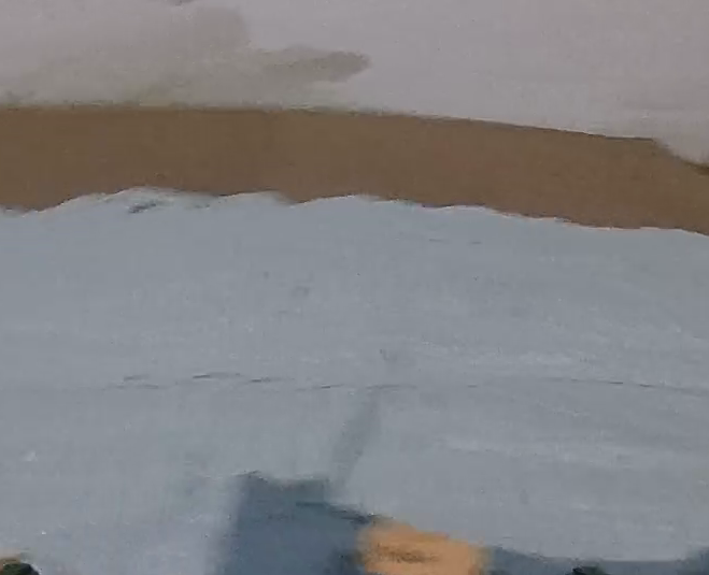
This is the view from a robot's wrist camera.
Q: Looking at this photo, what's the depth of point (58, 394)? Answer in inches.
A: Somewhere near 15.8in.
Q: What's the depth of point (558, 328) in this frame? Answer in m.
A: Somewhere near 0.507m.
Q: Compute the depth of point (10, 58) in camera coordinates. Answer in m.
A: Point (10, 58) sits about 1.349m away.
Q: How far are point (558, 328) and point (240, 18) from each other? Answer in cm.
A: Roughly 102.8cm in a straight line.
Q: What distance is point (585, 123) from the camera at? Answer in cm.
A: Close to 141.6cm.
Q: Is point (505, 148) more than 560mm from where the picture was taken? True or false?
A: true
